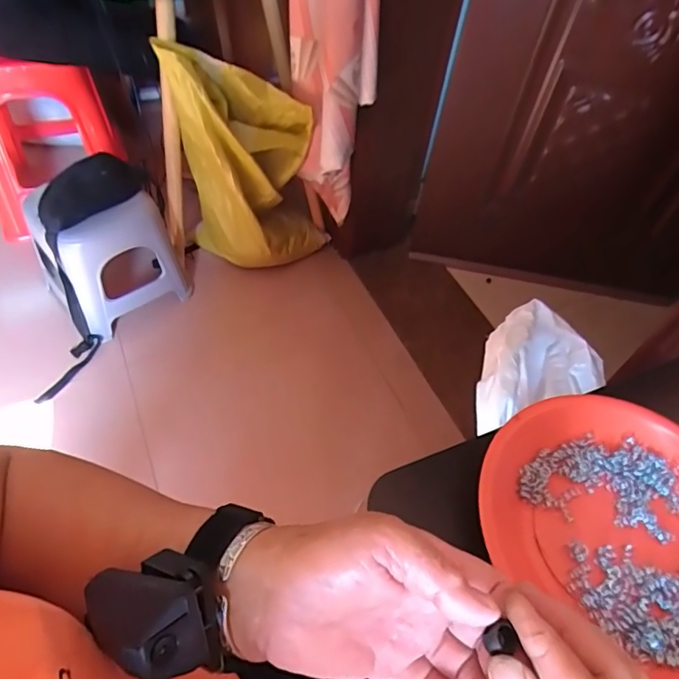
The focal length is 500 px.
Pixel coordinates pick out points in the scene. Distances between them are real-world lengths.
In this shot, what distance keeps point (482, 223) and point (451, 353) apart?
40.4 cm

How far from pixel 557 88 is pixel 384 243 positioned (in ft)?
2.08

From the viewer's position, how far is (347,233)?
61.11 inches

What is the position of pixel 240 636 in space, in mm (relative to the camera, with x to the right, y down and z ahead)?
(-46, 139, 232)

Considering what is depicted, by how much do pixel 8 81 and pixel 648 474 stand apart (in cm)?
146.3

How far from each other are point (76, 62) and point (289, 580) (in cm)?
144.2

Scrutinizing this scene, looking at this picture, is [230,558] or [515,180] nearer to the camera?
[230,558]

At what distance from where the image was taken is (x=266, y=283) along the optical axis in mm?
1486

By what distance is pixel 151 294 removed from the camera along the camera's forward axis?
130.7cm

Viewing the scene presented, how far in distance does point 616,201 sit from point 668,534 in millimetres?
1212

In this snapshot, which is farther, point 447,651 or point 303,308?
point 303,308

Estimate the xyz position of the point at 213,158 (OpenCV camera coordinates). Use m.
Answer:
(-0.310, -0.446, 1.229)

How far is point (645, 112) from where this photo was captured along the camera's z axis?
113.6 centimetres

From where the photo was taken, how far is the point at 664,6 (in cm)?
96.5

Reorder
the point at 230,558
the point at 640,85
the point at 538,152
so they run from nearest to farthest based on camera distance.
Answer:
the point at 230,558, the point at 640,85, the point at 538,152

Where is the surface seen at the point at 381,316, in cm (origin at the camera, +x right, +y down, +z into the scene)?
(11.9, -6.5, 140.0)

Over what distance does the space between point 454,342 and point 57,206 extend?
42.80 inches

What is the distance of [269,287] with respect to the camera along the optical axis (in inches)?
58.14

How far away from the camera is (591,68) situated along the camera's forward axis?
107.4 cm

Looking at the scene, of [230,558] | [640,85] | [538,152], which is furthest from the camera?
[538,152]

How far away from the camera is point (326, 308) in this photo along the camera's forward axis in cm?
143.0

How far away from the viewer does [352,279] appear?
1516 mm

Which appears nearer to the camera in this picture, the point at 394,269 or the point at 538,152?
the point at 538,152
